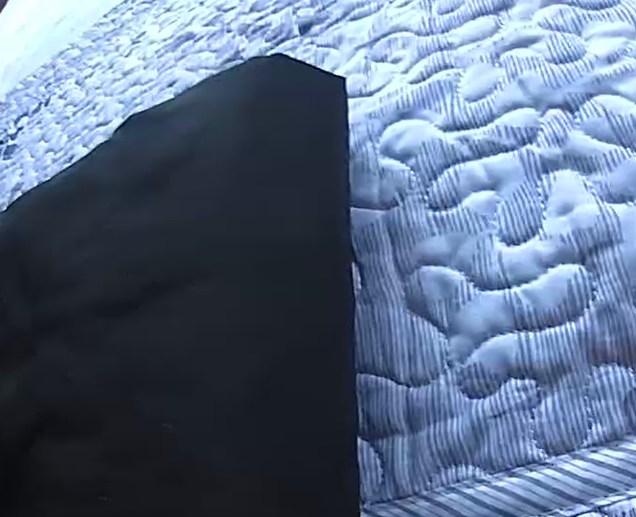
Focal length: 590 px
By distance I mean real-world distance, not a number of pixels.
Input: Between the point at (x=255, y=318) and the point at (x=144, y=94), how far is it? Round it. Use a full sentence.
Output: The 3D distance between the point at (x=144, y=94) and the point at (x=255, y=318) comes to 28 cm.
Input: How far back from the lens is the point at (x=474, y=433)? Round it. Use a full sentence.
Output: The distance from the camera to the point at (x=474, y=433) is 16 cm.
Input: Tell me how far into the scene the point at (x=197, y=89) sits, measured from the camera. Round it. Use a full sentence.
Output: From the viewpoint of this photo, the point at (x=197, y=89) is 23 cm away.
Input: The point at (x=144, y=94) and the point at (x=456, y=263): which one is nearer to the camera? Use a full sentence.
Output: Between the point at (x=144, y=94) and the point at (x=456, y=263), the one closer to the camera is the point at (x=456, y=263).
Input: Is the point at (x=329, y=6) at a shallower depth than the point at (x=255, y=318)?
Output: No
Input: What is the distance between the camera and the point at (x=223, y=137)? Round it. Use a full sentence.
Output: The z-distance from the camera to the point at (x=223, y=137) is 20 cm.
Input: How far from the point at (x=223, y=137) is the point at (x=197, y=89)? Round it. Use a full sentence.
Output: The distance from the point at (x=197, y=89) to the point at (x=223, y=137) is 4 cm.
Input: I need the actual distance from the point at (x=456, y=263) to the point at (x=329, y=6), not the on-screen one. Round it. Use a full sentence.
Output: The real-world distance between the point at (x=456, y=263) and the point at (x=329, y=6) is approximately 20 cm.
